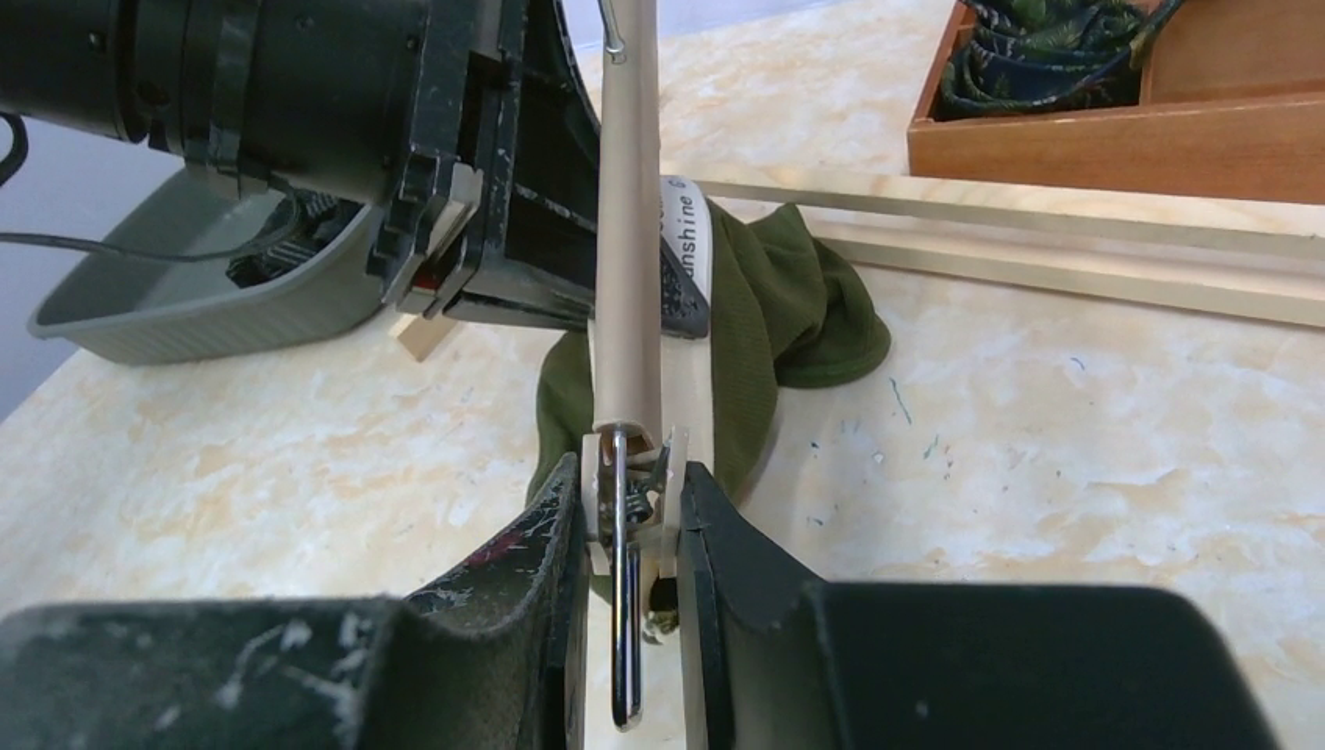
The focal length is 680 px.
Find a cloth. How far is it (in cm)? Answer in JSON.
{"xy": [1050, 58], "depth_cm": 27.6}
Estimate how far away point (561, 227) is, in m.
0.184
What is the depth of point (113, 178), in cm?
68.4
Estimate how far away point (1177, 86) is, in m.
0.317
